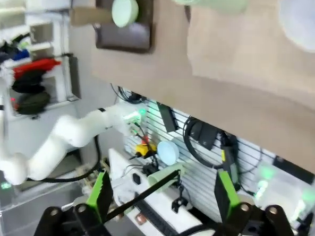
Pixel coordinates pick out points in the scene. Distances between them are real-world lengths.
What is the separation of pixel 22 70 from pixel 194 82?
12.299ft

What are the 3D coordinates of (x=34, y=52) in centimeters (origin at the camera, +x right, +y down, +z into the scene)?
(-242.1, -132.0, 312.7)

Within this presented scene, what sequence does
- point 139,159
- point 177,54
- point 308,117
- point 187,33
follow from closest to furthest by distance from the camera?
point 308,117
point 187,33
point 177,54
point 139,159

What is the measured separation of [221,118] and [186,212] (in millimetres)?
580

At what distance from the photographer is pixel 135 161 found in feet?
3.587

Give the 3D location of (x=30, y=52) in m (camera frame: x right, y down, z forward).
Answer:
(-2.471, -1.299, 3.065)

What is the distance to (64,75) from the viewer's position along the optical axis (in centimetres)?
379.7

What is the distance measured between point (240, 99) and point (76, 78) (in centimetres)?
385.5

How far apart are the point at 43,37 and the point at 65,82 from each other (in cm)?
113.0

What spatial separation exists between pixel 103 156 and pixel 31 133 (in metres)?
1.698

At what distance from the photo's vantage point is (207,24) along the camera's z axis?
1.321 ft

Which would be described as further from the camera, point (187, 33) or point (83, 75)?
point (83, 75)

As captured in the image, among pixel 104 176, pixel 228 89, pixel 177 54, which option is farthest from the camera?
pixel 177 54

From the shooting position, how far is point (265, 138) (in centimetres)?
38.9

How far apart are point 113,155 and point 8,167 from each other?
73.7 cm

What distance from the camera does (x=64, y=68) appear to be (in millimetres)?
3735

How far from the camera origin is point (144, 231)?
128.4cm

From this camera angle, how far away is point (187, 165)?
0.827m

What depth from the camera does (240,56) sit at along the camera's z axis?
14.55 inches

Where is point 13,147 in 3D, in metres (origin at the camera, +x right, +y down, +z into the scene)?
(-3.130, 0.596, 3.320)

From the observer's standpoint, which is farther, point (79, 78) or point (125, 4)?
point (79, 78)

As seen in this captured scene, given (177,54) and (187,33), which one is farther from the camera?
(177,54)

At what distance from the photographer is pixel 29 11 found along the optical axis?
8.753ft
